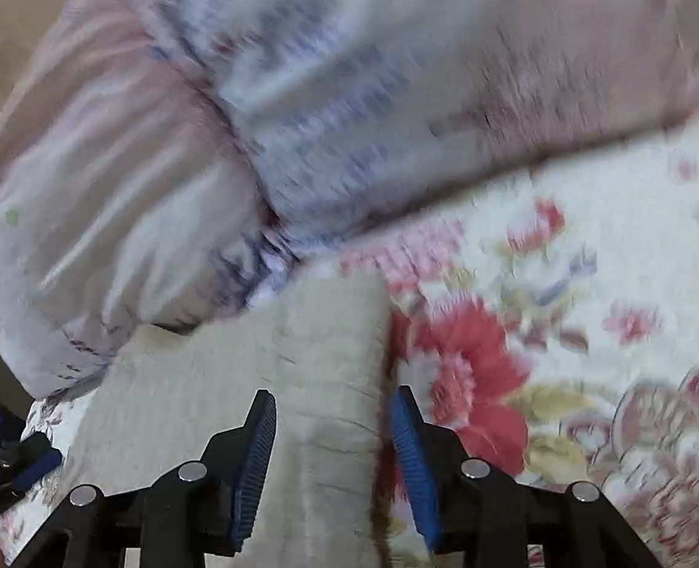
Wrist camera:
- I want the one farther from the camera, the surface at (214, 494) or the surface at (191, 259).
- The surface at (191, 259) is farther.
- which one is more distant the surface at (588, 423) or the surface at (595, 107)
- My answer is the surface at (595, 107).
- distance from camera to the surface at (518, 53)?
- Its depth is about 19 cm.
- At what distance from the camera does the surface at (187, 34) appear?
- Somewhere near 24 cm.
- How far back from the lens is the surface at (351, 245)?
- 30 cm from the camera.
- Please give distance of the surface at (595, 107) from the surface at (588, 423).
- Around 21 cm, point to point.
